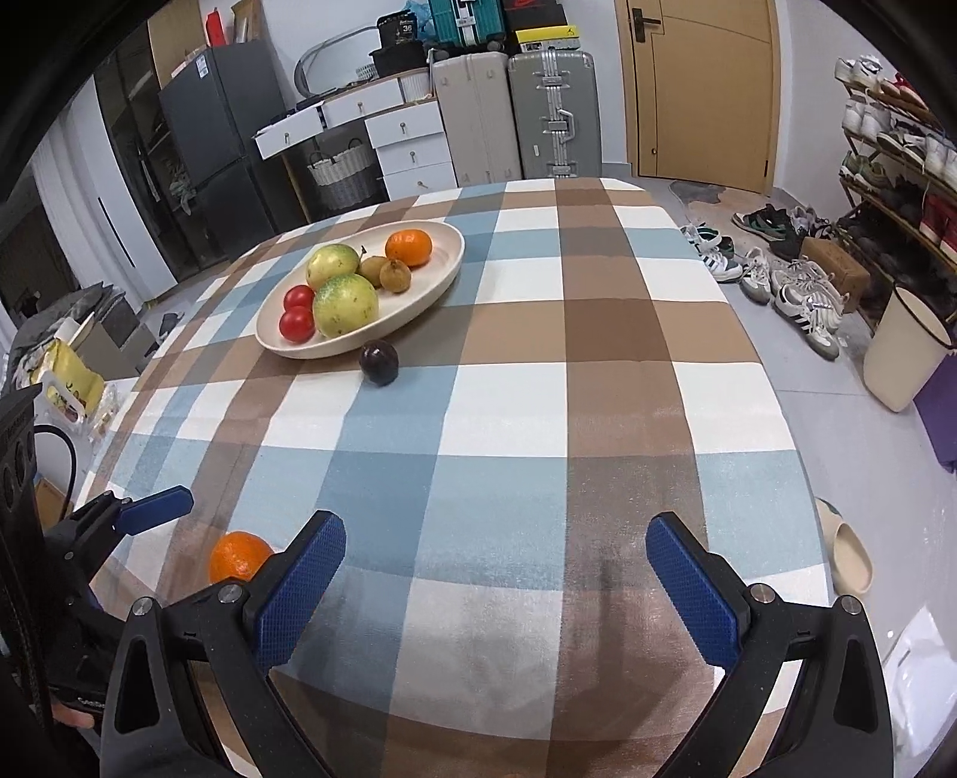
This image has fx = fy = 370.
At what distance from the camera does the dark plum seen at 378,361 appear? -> 21.4 centimeters.
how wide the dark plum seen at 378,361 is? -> 2.4 centimeters.
